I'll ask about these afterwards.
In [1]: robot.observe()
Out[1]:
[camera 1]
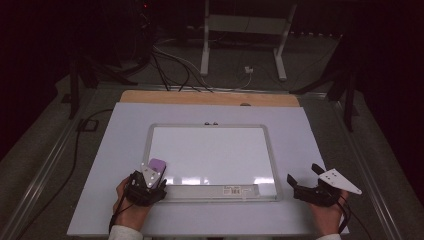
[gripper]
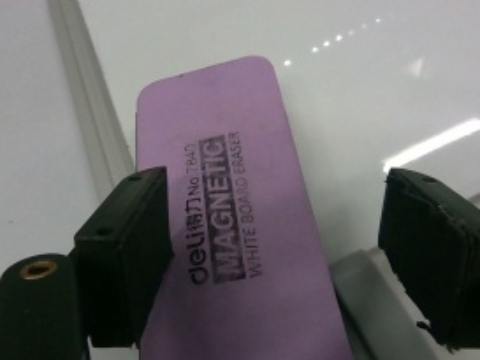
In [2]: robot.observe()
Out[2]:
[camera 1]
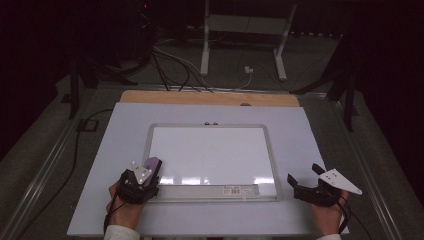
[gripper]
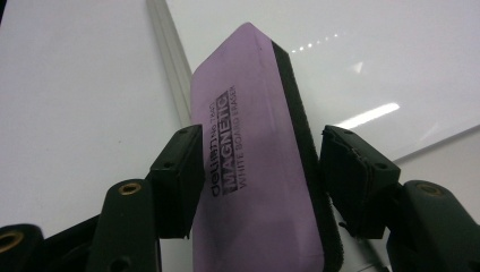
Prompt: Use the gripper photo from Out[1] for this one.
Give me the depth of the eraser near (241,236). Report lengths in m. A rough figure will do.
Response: 0.10 m

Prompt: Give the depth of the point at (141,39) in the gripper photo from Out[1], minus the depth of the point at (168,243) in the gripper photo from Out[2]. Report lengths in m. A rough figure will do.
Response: 0.07 m

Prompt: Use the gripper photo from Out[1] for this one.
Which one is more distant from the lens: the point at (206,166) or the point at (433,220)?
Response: the point at (206,166)

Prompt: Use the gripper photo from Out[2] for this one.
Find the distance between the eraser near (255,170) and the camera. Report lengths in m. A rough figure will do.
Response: 0.09 m

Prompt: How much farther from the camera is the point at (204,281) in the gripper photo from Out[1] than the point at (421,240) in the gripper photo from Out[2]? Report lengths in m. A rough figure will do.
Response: 0.04 m

